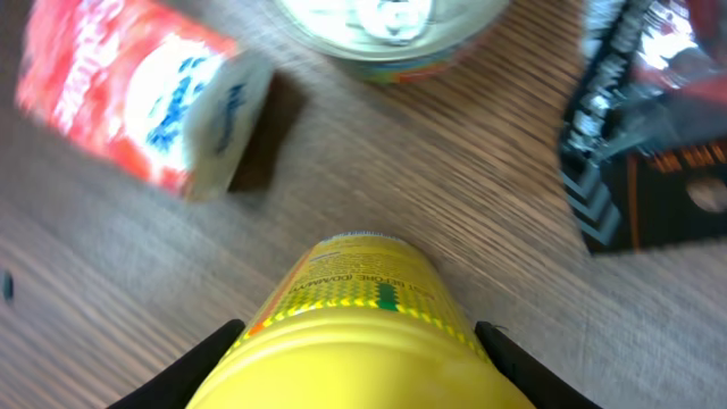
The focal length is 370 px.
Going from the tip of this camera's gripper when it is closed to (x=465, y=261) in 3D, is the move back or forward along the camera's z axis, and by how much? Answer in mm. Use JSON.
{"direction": "forward", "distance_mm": 34}

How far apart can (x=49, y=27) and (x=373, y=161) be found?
105 millimetres

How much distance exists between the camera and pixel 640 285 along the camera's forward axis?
4.73 inches

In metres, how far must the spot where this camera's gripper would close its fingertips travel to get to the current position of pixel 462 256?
0.052

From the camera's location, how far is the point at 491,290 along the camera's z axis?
0.129 meters

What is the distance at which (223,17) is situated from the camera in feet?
0.437

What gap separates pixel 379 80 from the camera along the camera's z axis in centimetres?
12.0

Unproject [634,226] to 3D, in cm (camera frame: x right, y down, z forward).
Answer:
(7.6, 0.6, 10.0)

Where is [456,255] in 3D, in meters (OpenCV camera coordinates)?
(0.034, 0.018, 0.129)

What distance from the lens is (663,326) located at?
0.395 feet

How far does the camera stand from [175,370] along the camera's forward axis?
0.066 metres

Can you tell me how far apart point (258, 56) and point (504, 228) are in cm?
9.8

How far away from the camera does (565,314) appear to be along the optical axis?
0.125 metres

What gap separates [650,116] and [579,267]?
0.051 meters

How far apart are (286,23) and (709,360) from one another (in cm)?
18.1

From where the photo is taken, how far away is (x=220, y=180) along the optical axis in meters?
0.127

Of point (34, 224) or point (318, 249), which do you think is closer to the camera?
point (318, 249)

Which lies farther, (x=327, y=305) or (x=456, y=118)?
(x=456, y=118)

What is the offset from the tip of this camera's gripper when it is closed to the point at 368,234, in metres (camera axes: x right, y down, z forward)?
(0.003, -0.024, 0.037)

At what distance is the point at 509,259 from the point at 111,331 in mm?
166

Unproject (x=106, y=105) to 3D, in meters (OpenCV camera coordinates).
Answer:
(-0.074, -0.029, 0.107)

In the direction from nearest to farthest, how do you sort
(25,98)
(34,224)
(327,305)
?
(327,305) → (25,98) → (34,224)

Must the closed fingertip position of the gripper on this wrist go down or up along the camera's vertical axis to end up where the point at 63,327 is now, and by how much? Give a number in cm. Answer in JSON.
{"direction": "down", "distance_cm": 2.1}

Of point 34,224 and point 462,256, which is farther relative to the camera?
point 34,224

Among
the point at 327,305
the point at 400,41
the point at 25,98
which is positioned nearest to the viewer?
the point at 327,305

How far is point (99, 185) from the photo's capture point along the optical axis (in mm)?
151
